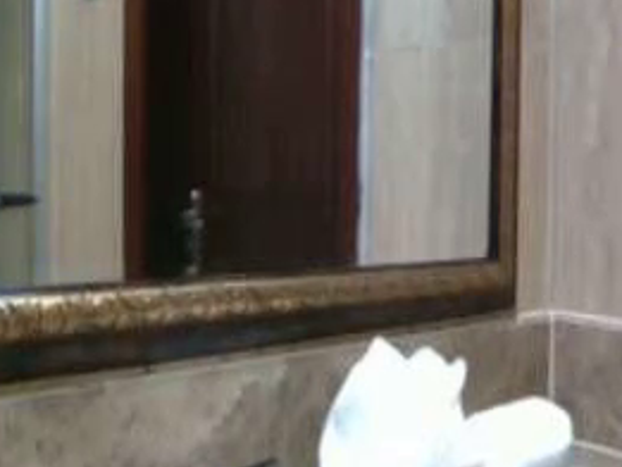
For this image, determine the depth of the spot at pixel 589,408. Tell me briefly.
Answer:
Close to 0.892 m.
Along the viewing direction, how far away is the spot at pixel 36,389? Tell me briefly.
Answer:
0.571 m.
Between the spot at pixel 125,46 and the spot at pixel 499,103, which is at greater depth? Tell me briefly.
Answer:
The spot at pixel 125,46, it's more distant.
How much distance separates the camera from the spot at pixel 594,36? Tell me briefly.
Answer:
Maybe 0.912 m.
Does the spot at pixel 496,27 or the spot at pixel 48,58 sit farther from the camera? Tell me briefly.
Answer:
Probably the spot at pixel 48,58.
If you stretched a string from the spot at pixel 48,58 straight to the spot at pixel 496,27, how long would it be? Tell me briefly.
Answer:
Best guess: 1.430 m.
